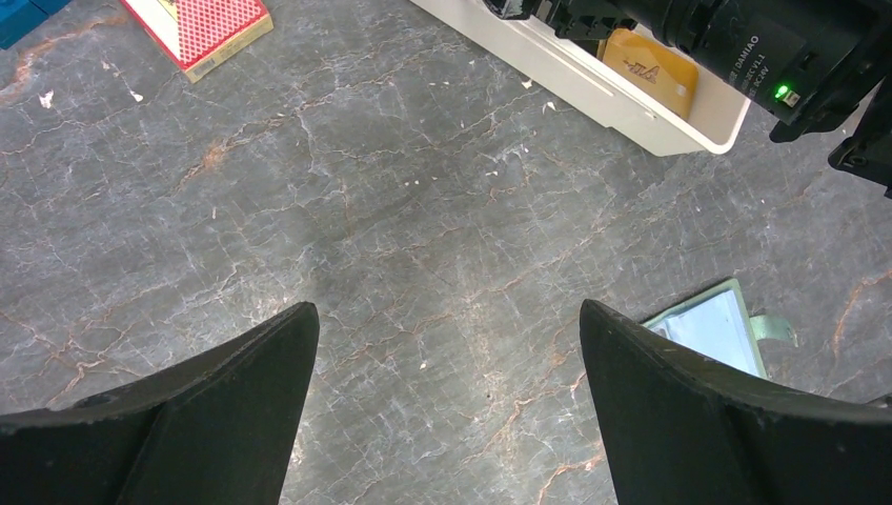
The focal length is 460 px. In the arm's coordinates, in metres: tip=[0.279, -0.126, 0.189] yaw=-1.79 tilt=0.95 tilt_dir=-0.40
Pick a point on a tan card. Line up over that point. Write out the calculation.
Tan card: pixel (649, 68)
Where the gripper would land: (389, 291)
Offset right in the picture ≈ 0.204 m
Offset up in the picture ≈ 0.174 m
Picture right, in the arm's axes = (cos(yaw), sin(yaw)) = (cos(-1.79), sin(-1.79)) = (-0.217, -0.976)
Picture up, in the arm's axes = (-sin(yaw), cos(yaw)) = (0.976, -0.217)
Move = offset right × picture right + offset up × picture up = 0.204 × (-0.217, -0.976) + 0.174 × (0.976, -0.217) = (0.126, -0.237) m
New position = tip + move = (0.279, -0.126) + (0.126, -0.237) = (0.405, -0.363) m
Length of the move = √(0.126² + (-0.237)²) = 0.268 m
Lined up before the move (within 0.02 m)? 0.268 ≥ 0.02, so no
